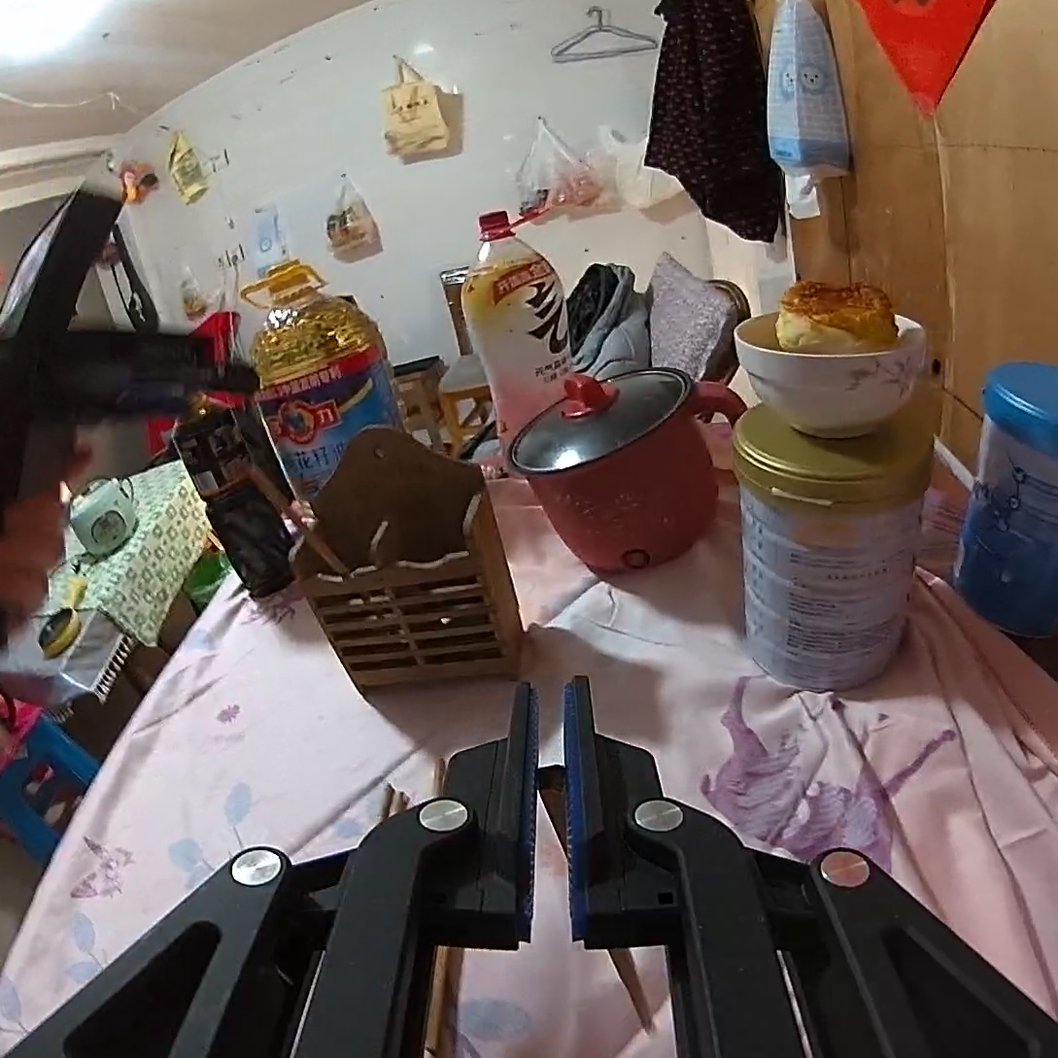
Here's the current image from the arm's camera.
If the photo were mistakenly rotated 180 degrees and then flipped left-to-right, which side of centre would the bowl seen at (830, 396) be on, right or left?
right
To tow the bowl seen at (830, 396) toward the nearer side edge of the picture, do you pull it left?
no
